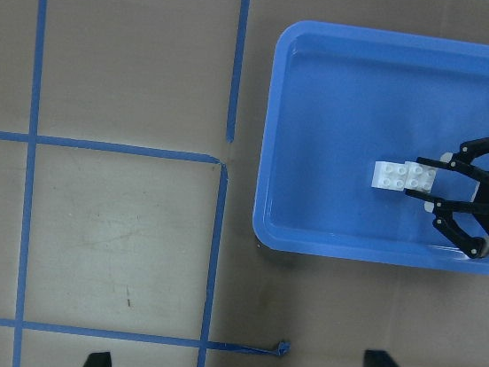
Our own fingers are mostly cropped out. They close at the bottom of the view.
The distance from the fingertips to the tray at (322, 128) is 39.8 cm.
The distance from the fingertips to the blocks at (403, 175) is 40.9 cm.
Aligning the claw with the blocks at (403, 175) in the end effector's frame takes 22.2 cm to the right and 6.1 cm up.
